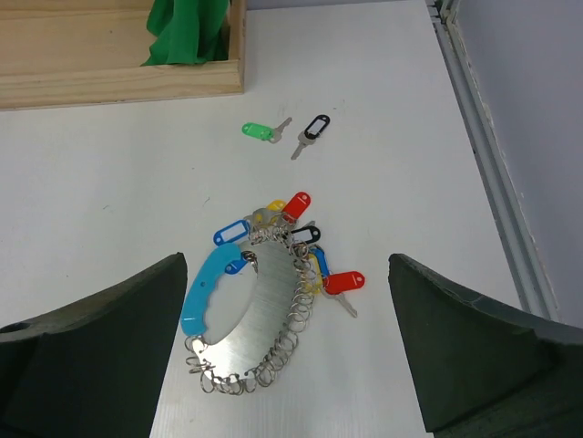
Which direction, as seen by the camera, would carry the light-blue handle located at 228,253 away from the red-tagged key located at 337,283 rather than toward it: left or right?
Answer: Left.
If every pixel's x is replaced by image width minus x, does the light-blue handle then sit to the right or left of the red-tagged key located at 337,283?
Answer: Right.
